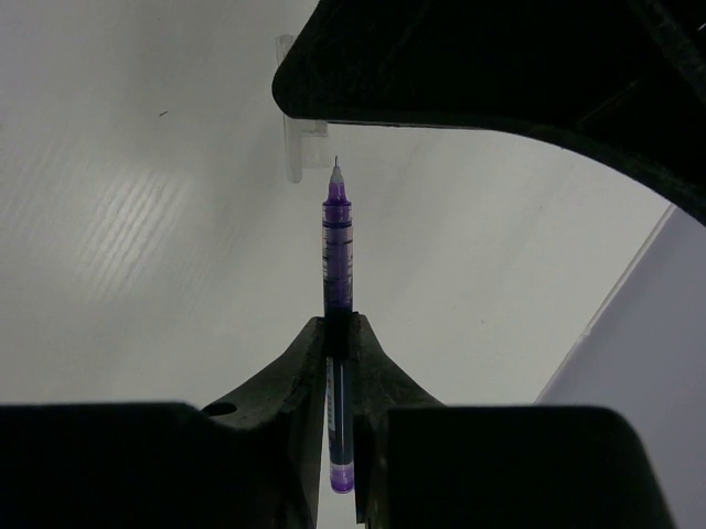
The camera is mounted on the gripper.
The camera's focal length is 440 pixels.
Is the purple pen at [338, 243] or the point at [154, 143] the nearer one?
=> The purple pen at [338, 243]
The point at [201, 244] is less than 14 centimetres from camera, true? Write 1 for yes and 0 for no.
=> 0
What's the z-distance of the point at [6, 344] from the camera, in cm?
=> 27.0 centimetres
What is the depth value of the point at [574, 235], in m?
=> 0.479 metres
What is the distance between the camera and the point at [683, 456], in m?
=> 0.466 metres
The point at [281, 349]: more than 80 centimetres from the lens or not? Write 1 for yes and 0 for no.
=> 0
